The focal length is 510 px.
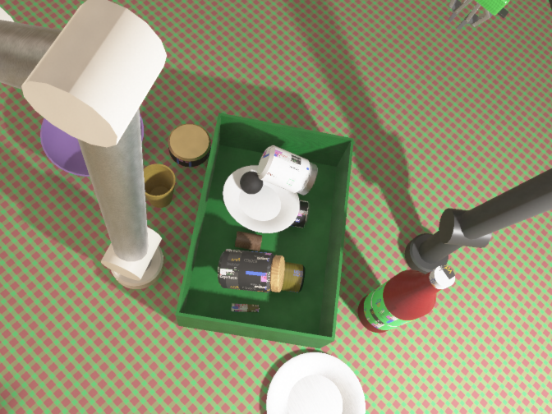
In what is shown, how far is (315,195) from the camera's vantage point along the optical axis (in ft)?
3.445

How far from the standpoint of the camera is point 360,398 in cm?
90.7

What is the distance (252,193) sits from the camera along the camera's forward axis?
93.5 cm

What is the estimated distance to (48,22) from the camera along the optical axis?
112.1 cm

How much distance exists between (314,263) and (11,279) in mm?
554

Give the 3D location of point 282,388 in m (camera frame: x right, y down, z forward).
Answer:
(0.011, 0.319, 0.899)

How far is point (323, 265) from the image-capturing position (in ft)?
3.273

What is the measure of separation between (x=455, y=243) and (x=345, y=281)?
0.764 ft

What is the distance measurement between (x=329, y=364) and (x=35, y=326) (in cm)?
52.2

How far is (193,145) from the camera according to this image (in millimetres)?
1020

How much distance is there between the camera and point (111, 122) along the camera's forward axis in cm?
35.1

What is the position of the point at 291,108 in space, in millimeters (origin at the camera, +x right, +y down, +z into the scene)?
(33, -217, 1122)

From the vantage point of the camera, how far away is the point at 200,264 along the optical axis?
96.8 cm

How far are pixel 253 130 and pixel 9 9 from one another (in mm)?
622

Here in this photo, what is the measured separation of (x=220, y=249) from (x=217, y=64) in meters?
0.427

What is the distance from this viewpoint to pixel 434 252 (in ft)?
3.098

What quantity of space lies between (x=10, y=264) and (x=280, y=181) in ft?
1.675

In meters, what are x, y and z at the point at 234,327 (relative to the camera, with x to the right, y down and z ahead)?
(-0.068, 0.199, 0.846)
